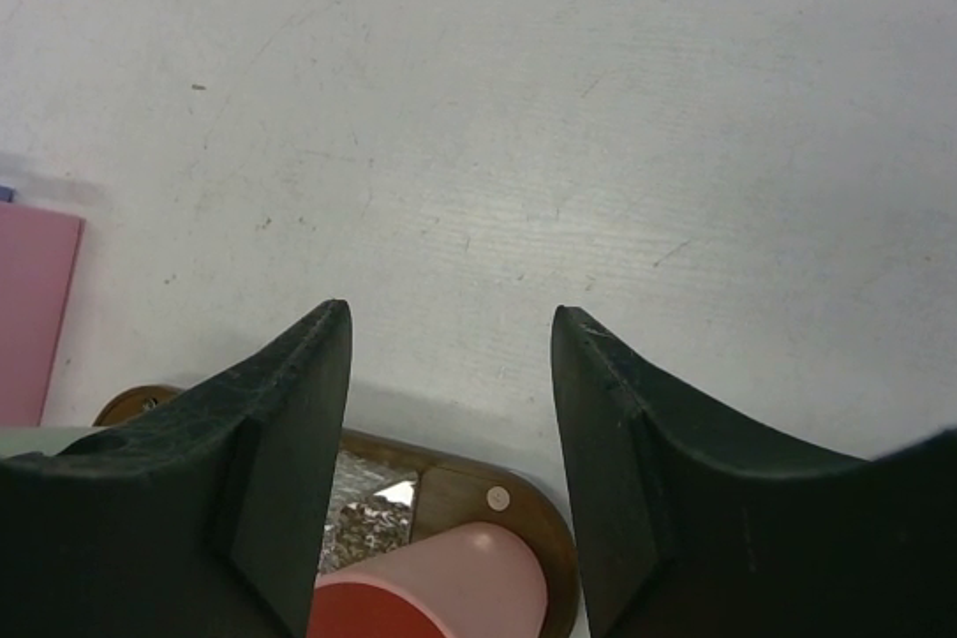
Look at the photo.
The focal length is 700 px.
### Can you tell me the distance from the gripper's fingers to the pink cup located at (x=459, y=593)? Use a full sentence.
The gap from the gripper tips to the pink cup located at (x=459, y=593) is around 5.1 in.

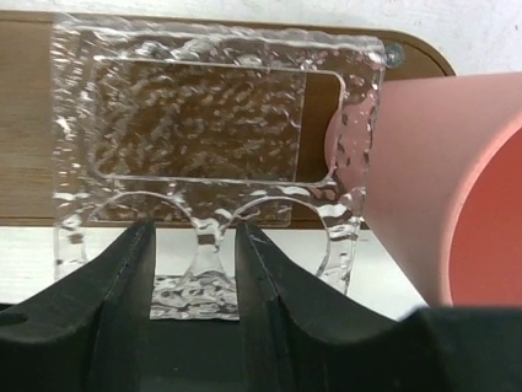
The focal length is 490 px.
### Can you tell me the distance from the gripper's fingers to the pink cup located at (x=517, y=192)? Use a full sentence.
The gap from the gripper tips to the pink cup located at (x=517, y=192) is around 4.9 in.

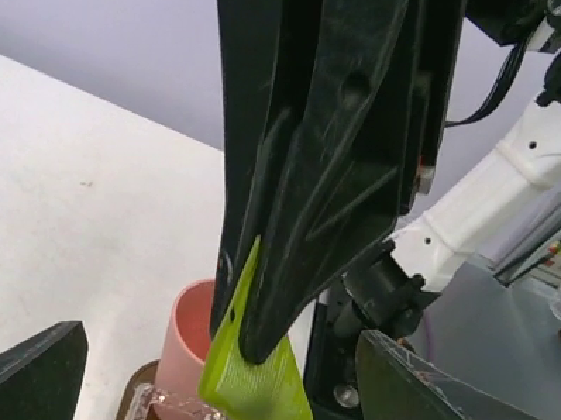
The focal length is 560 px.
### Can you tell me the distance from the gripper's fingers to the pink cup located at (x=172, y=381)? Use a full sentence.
The gap from the gripper tips to the pink cup located at (x=172, y=381) is around 11.5 in.

